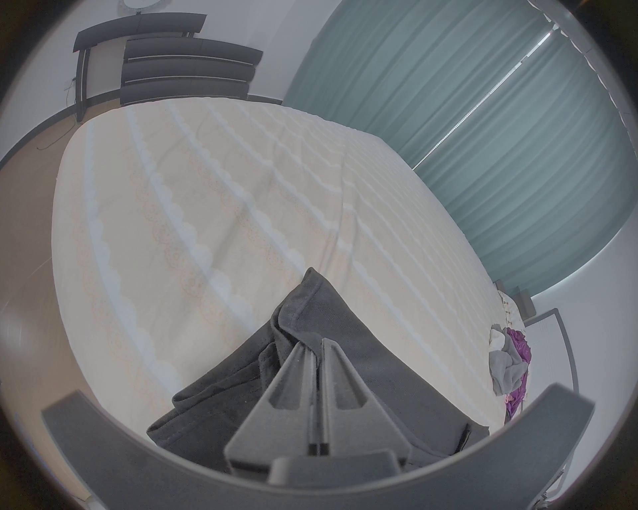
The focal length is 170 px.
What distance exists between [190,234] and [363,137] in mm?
885

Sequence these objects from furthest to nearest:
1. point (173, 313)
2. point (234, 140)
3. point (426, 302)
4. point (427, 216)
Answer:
1. point (427, 216)
2. point (426, 302)
3. point (234, 140)
4. point (173, 313)

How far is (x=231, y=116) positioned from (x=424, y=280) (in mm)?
515

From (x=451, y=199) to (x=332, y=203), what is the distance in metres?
1.42

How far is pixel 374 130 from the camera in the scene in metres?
1.27

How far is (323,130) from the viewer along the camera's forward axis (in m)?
0.48

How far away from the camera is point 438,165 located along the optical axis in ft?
3.60

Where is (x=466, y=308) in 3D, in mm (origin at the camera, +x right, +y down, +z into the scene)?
(427, 154, 389)

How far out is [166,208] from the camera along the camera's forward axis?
0.13 meters

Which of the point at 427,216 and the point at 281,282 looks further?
the point at 427,216

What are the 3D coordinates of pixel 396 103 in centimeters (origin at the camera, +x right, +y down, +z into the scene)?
(64.5, -124.9, 105.0)

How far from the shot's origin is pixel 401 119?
3.600 ft

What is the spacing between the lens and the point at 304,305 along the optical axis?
15.4 centimetres

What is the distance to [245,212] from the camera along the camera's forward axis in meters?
0.18

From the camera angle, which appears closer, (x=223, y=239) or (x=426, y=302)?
(x=223, y=239)

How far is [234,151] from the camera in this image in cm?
22.2

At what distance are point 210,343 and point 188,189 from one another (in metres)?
0.16

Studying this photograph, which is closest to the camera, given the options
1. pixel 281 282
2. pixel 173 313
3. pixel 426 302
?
pixel 173 313

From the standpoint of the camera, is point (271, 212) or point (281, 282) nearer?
point (281, 282)

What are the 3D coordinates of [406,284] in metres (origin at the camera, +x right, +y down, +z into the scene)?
(0.150, 0.050, 0.273)

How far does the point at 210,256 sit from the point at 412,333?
10.87 inches

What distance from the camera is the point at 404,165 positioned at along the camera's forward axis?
3.001 feet

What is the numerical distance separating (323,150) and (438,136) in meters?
1.29
